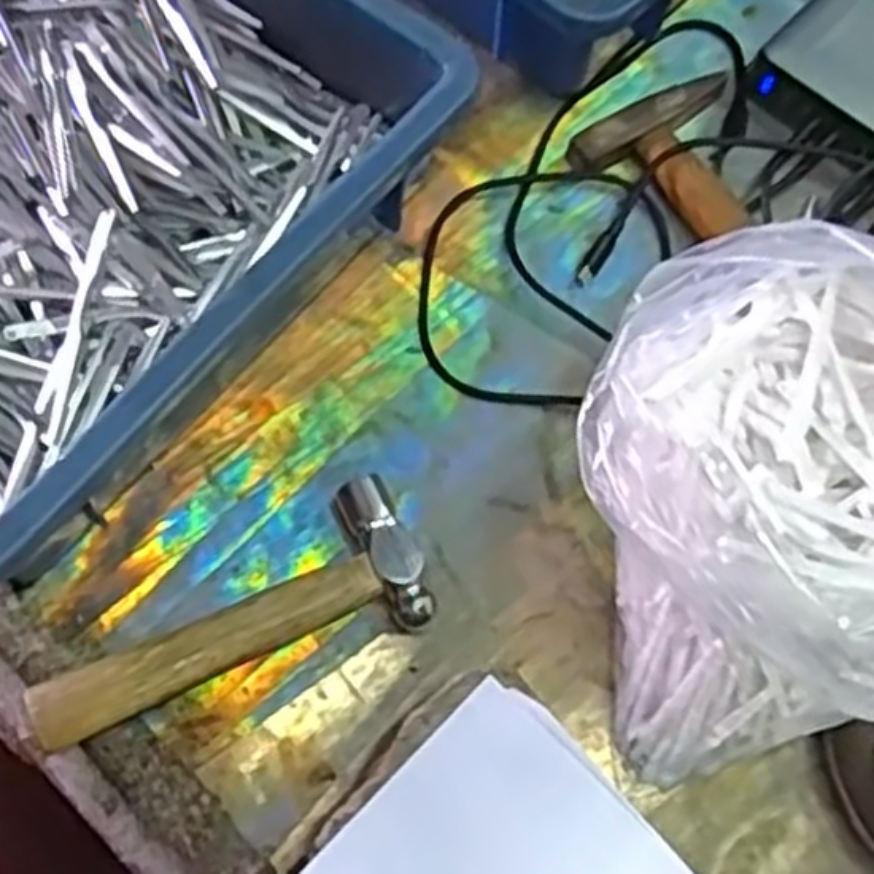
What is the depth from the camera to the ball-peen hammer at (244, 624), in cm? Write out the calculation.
Edge pixels: (45, 753), (413, 533)
Real span parallel to the image plane ~ 16.3 cm
Apparent span = sqrt((413 - 45)**2 + (753 - 533)**2) = 429 px
Focal length ~ 1100 px
Distance = focal length * real span / apparent span = 1100 * 16.3 / 429 = 41.8 cm
